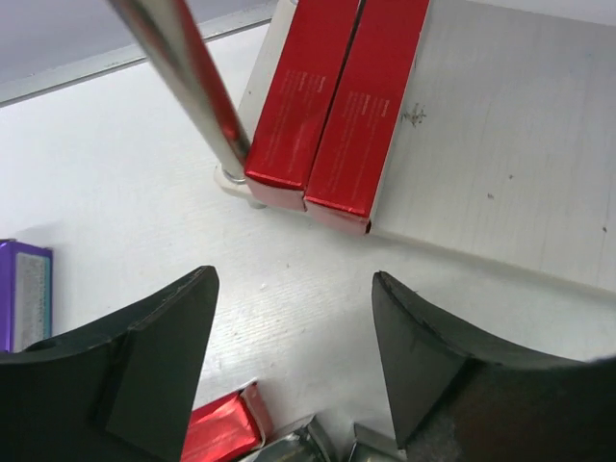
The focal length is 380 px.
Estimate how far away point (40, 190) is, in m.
0.357
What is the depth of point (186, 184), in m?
0.347
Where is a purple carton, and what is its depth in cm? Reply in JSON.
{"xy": [24, 264], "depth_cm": 30.8}
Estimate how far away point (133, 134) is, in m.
0.362
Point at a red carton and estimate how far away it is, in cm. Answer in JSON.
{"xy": [358, 135], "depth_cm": 22.3}
